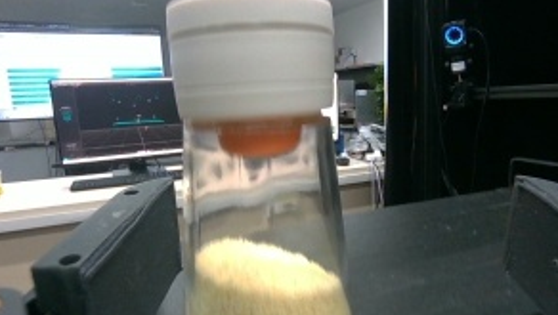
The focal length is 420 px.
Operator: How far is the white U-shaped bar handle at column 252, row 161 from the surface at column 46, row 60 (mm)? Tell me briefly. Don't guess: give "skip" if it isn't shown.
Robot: skip
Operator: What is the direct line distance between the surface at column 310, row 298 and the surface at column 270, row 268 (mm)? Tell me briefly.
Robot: I get 17 mm.
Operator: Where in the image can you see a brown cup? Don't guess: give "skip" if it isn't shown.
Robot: skip
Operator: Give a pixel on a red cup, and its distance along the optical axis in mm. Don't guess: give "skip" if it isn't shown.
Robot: skip
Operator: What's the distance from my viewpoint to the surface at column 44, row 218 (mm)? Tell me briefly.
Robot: Around 1245 mm.
